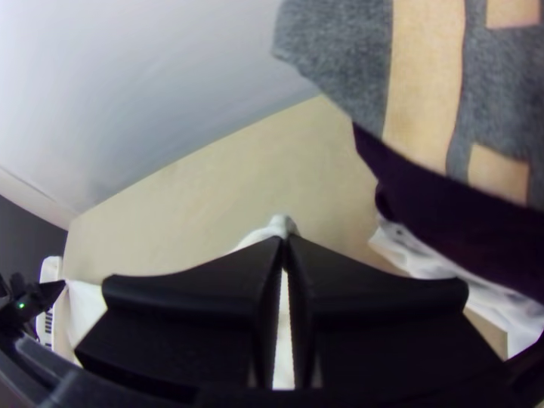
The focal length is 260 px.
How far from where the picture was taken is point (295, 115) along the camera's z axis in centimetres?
27.3

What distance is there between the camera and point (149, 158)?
57.4 centimetres

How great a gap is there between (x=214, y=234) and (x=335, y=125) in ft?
0.544

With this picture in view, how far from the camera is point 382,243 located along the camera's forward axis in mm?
156

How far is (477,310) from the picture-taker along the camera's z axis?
116mm

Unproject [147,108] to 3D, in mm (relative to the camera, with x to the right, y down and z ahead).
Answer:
(-243, -176, 435)

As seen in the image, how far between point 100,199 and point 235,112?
26.30 inches

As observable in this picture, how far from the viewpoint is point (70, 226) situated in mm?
643

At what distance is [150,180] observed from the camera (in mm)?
402

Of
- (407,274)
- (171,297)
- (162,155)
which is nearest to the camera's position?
(171,297)

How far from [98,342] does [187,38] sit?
0.396m

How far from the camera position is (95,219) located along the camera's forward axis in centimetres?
50.3

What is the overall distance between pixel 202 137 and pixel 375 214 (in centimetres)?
42.1

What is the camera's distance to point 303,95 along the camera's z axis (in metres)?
0.411

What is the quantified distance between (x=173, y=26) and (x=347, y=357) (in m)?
0.406

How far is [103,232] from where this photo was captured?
1.474ft

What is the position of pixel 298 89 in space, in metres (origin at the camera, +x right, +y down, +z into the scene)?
(0.042, -0.190, 0.401)

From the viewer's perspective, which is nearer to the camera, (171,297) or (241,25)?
(171,297)

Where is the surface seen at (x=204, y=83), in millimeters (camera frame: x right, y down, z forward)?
(-116, -198, 390)

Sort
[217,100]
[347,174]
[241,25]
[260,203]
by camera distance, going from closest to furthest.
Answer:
1. [347,174]
2. [260,203]
3. [241,25]
4. [217,100]

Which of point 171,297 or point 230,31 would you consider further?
point 230,31

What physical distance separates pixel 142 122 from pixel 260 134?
32.0 cm

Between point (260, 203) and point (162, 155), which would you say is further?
point (162, 155)
